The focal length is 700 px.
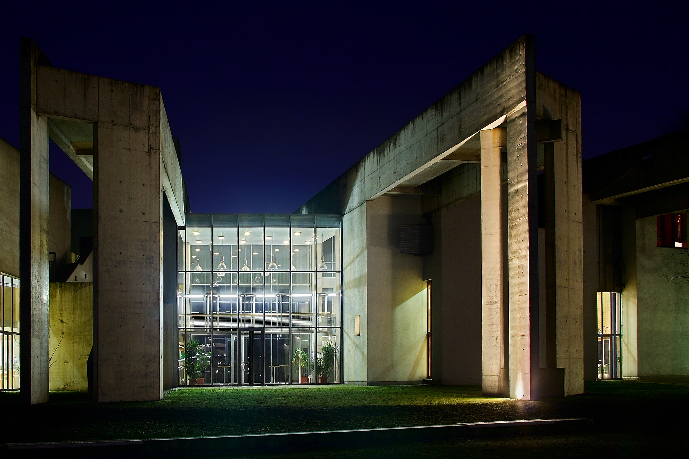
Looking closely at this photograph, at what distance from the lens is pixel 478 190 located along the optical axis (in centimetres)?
2094

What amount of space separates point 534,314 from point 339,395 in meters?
5.04

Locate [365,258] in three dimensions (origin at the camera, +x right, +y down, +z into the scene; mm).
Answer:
(728, 1001, 24085)

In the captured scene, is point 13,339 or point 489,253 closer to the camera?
point 489,253

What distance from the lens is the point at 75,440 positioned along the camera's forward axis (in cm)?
848

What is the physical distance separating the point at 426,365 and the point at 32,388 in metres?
14.1

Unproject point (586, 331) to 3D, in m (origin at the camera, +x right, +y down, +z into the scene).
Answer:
(8.65, 3.66, 25.18)

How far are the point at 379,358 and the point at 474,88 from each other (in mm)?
10821

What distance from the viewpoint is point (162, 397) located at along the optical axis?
15201mm

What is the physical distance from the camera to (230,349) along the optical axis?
85.1 feet

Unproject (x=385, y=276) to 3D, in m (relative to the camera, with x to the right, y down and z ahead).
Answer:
(1.40, 1.63, 24.11)

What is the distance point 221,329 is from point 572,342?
47.3 ft

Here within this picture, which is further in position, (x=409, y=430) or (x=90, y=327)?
(x=90, y=327)

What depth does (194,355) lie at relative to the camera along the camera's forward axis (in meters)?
25.2

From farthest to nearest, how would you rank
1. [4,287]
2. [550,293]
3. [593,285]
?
[593,285], [4,287], [550,293]

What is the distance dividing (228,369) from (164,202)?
7601 millimetres

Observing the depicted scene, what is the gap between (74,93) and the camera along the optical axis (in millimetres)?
14720

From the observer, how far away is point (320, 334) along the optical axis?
26664mm

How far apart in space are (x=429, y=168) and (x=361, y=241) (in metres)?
5.68

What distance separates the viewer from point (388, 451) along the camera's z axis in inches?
328

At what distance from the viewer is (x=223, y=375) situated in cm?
2571

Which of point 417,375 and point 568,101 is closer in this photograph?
point 568,101

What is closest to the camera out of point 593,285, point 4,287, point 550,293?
point 550,293
